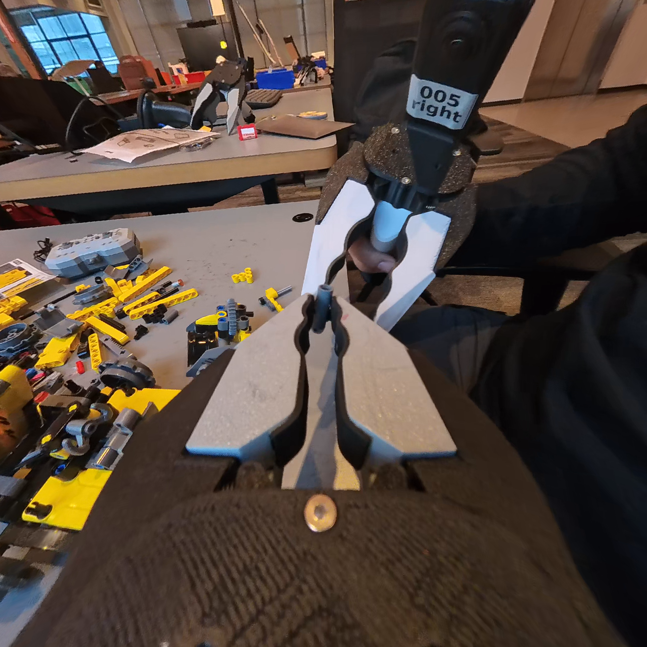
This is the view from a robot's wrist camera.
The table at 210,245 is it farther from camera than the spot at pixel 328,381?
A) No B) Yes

B

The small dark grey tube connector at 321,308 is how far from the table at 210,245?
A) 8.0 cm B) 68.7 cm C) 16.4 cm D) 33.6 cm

D

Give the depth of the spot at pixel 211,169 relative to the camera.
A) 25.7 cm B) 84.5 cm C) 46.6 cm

C

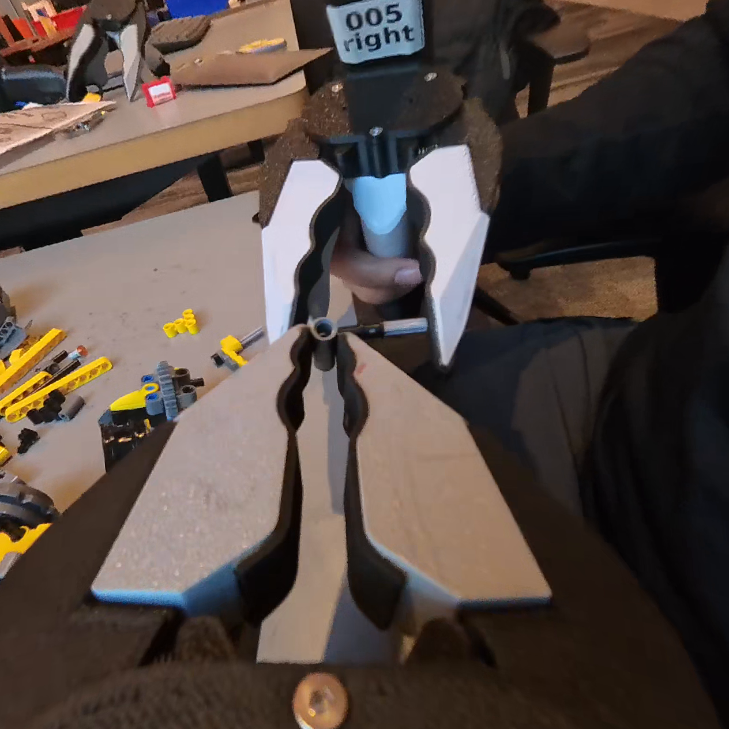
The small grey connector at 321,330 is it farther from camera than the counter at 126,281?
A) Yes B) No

B

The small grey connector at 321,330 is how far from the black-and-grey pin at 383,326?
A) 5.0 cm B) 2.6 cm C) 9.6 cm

B

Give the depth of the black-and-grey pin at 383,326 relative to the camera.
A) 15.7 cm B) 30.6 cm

A

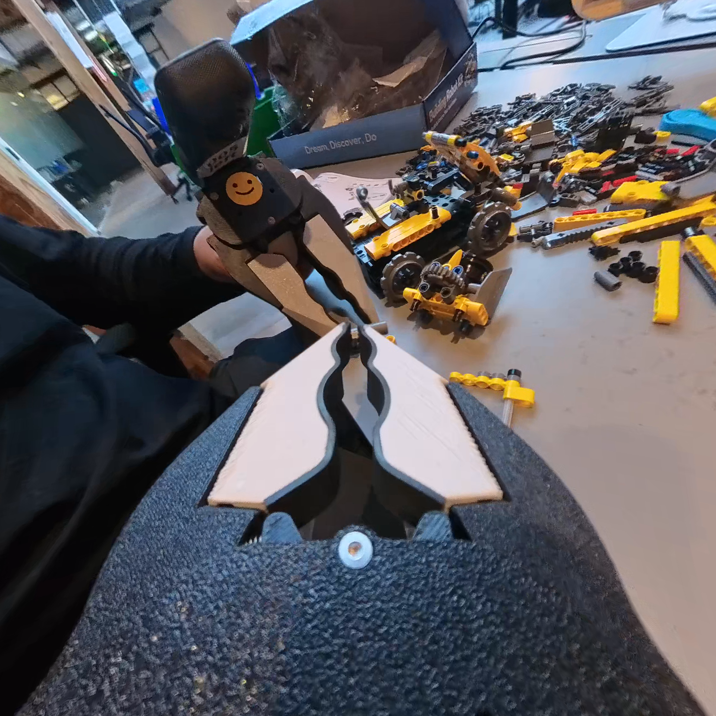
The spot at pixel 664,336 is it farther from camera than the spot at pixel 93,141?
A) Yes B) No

B

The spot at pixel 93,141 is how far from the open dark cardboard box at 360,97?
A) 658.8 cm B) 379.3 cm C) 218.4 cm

A

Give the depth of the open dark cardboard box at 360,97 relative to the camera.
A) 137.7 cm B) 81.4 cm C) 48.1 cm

C

